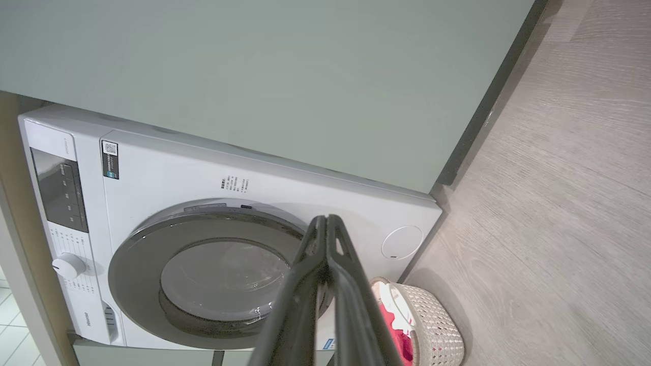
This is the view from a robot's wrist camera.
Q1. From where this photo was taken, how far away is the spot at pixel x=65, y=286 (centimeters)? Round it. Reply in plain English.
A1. Measured from the camera, the spot at pixel x=65, y=286 is 57cm away.

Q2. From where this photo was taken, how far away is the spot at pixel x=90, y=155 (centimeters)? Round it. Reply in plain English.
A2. Measured from the camera, the spot at pixel x=90, y=155 is 42cm away.

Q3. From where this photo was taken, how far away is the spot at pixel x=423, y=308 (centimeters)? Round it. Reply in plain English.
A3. Measured from the camera, the spot at pixel x=423, y=308 is 57cm away.

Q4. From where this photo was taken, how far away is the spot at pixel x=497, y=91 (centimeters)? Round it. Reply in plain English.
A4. Measured from the camera, the spot at pixel x=497, y=91 is 53cm away.

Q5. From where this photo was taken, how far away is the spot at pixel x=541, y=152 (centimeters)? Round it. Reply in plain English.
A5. Measured from the camera, the spot at pixel x=541, y=152 is 47cm away.

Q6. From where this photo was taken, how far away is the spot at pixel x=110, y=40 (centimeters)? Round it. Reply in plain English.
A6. Measured from the camera, the spot at pixel x=110, y=40 is 35cm away.

